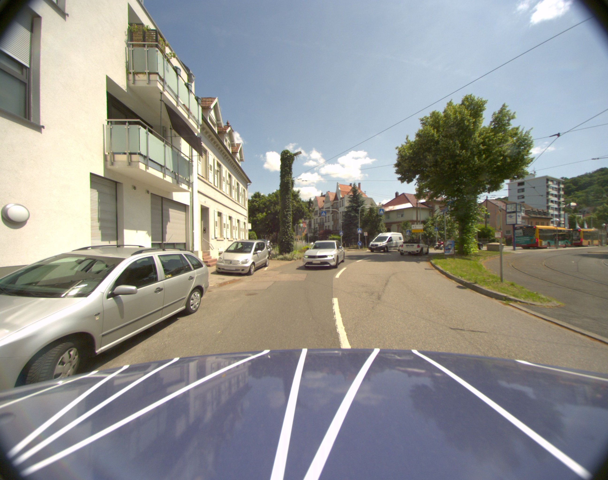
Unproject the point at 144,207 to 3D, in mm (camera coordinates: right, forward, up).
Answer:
(-5889, 7804, 1275)

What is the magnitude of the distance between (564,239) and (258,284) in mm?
46197

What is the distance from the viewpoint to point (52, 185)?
4.92 metres

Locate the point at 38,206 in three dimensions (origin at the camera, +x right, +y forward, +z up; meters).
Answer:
(-5.83, 4.66, 0.78)

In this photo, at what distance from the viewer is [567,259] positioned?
48.5 ft

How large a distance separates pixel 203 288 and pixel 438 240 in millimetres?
44256

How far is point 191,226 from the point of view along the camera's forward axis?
10987 millimetres

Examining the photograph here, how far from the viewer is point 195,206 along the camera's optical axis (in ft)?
38.3

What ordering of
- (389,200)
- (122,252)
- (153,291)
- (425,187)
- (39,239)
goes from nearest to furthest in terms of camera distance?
(153,291) < (39,239) < (122,252) < (425,187) < (389,200)

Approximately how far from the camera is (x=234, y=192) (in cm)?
1910

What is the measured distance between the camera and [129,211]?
7.15 m

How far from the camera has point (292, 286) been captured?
24.9ft

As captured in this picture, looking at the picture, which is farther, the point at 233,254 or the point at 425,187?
the point at 425,187

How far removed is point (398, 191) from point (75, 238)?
49.7 meters

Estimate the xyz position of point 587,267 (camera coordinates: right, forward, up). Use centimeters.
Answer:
(1506, 1137, -131)

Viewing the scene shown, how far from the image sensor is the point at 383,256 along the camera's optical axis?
663 inches

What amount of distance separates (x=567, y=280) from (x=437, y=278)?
477 centimetres

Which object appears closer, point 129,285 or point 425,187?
point 129,285

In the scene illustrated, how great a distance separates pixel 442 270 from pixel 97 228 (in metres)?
12.7

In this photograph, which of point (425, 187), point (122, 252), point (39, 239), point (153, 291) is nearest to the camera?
point (153, 291)

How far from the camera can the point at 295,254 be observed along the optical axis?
1710 centimetres

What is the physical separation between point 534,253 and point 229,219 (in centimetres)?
2956
